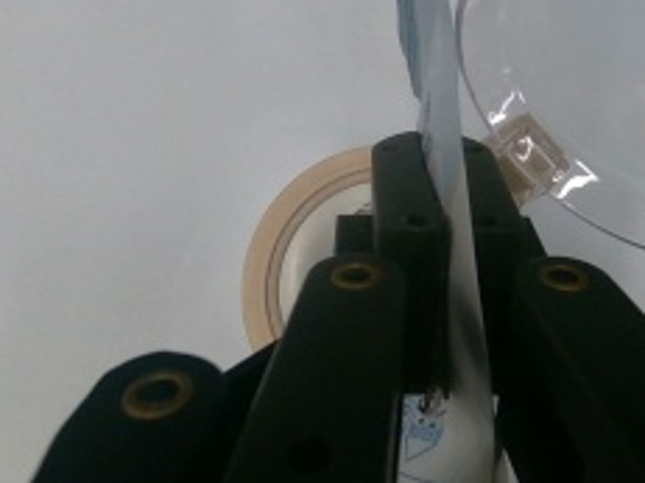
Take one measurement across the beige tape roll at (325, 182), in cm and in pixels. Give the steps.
Actual size ≈ 5.3 cm
Opposite edges: (244, 319), (348, 150)
Size in pixels = √((348 - 244)² + (319 - 150)²) = 198 px
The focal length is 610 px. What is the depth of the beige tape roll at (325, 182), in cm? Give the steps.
Distance from the camera = focal length × actual size / size in pixels = 610 × 5.3 / 198 = 16.3 cm
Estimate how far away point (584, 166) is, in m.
0.150
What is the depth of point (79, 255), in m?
0.243
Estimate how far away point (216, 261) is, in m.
0.249
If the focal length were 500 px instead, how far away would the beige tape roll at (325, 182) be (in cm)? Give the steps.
Distance from the camera = focal length × actual size / size in pixels = 500 × 5.3 / 198 = 13.4 cm
